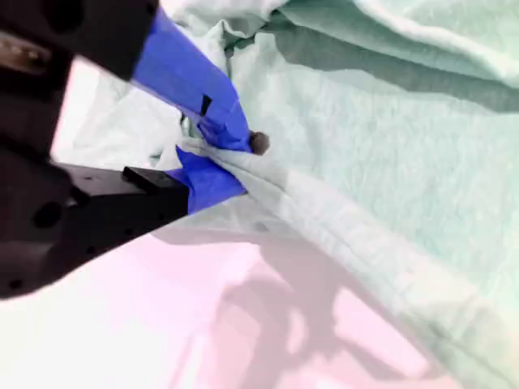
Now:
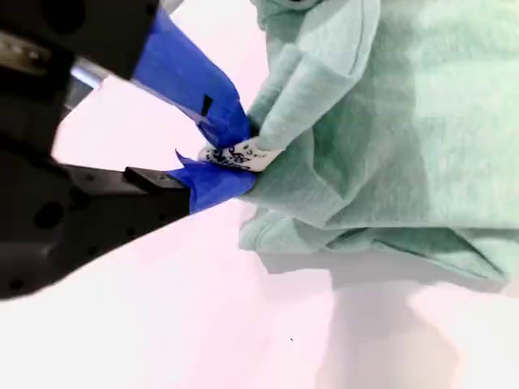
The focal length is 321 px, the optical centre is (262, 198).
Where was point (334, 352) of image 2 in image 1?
[189, 238]
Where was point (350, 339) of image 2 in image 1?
[202, 231]
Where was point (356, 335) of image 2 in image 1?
[207, 230]
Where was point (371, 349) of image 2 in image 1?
[213, 241]
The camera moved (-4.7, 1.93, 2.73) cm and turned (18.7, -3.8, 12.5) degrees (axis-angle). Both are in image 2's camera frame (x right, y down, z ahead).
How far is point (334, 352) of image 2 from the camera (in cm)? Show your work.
Match in image 1: (189, 238)
Lens distortion: small
Corrected for the turn = (189, 238) rotated by (-18.7, 3.8, -12.5) degrees = (228, 366)
Parallax in x = 228 - 334 = -106 px
Pixels from centre = 228 - 262 = -34 px
Depth = (focal length × move right - pixels from centre × move ahead) / parallax = (321 × (-4.7) - (-34) × 2.73) / (-106) = (-1508.7 - (-92.82)) / (-106) = -1415.88 / (-106) = 13.4 cm
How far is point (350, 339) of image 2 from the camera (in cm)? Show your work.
Match in image 1: (202, 231)
Lens distortion: small
Corrected for the turn = (202, 231) rotated by (-18.7, 3.8, -12.5) degrees = (240, 355)
Parallax in x = 240 - 350 = -110 px
Pixels from centre = 240 - 262 = -22 px
Depth = (focal length × move right - pixels from centre × move ahead) / parallax = (321 × (-4.7) - (-22) × 2.73) / (-110) = (-1508.7 - (-60.06)) / (-110) = -1448.64 / (-110) = 13.2 cm
